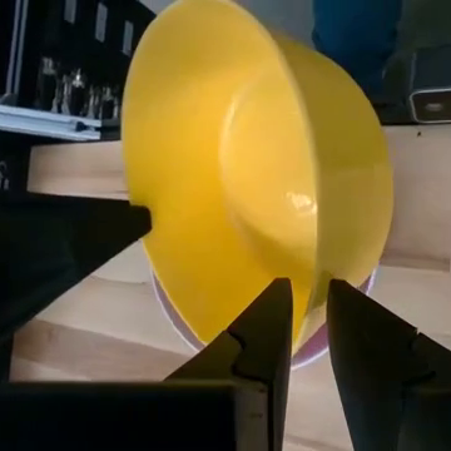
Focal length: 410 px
Question: How far apart are the fingertips and the yellow bowl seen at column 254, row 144 in cm? Leave out the unit.
Answer: 8.3

